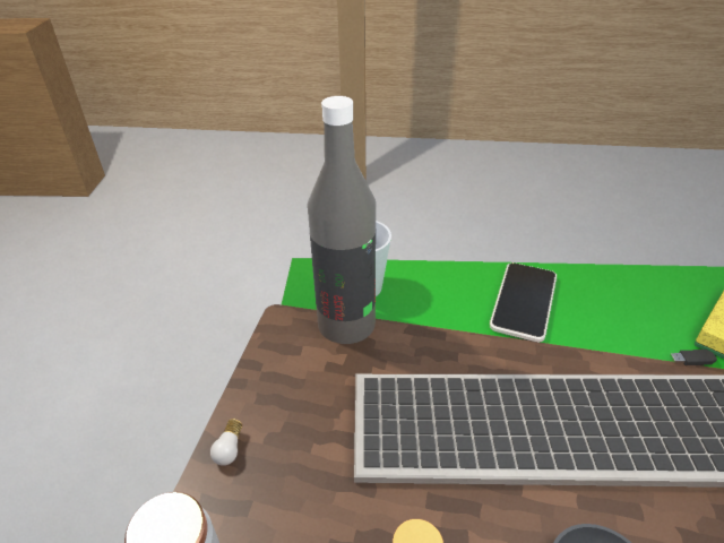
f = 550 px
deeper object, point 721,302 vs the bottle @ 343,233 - Point 721,302
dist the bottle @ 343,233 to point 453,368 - 21.7 centimeters
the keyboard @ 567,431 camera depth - 57.4 centimeters
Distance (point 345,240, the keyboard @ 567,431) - 30.4 centimeters
